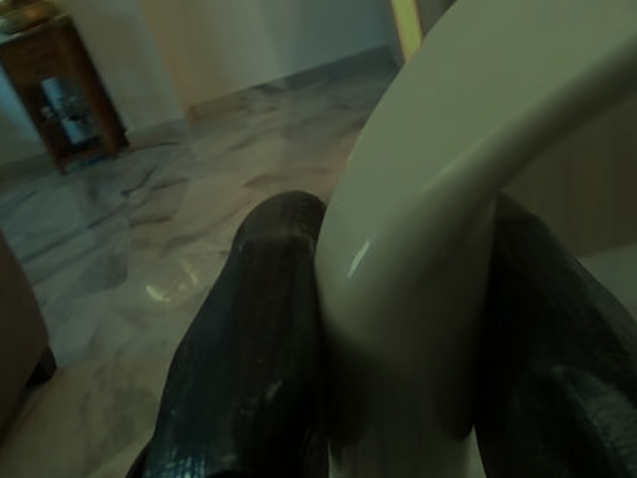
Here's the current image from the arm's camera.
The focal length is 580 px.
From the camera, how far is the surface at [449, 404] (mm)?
70
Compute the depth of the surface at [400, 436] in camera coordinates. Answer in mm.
73
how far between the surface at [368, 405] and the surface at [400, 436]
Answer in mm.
7
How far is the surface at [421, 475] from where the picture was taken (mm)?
77
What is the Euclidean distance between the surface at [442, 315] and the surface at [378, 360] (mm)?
9
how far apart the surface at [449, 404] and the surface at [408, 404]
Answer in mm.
5
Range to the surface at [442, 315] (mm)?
62
